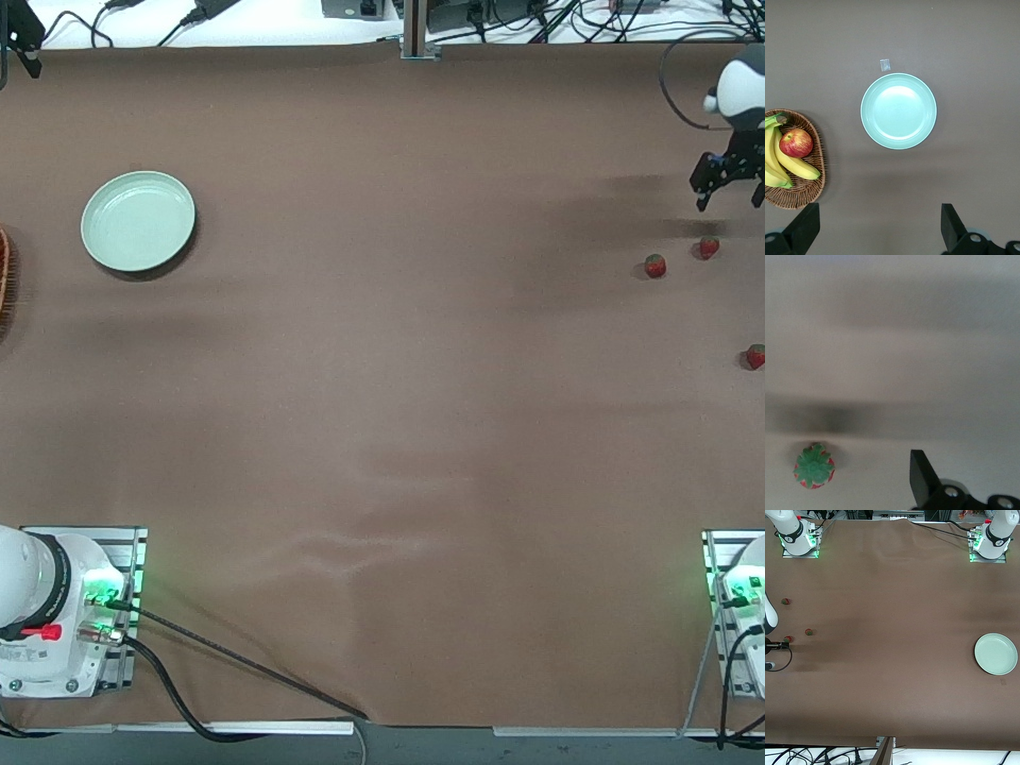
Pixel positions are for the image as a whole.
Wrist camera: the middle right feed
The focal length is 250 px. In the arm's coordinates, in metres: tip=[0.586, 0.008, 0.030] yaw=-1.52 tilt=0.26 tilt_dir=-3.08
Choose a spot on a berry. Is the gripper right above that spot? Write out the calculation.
Berry: at (815, 467)
Spot straight below the gripper: (841, 423)
Error right in the picture ≈ -0.021 m
Error up in the picture ≈ -0.030 m
Picture right, in the arm's axes = (cos(yaw), sin(yaw)) = (cos(-1.52), sin(-1.52)) = (0.051, -0.999)
Picture up, in the arm's axes = (-sin(yaw), cos(yaw)) = (0.999, 0.051)
Move = error right * picture right + error up * picture up = -0.021 * (0.051, -0.999) + (-0.030) * (0.999, 0.051) = (-0.031, 0.019) m
Target = tip + move = (0.586, 0.008) + (-0.031, 0.019) = (0.555, 0.027) m
Length of the move = sqrt((-0.031)^2 + 0.019^2) = 0.036 m
Lined up (within 0.02 m)? 0.036 >= 0.02, so no
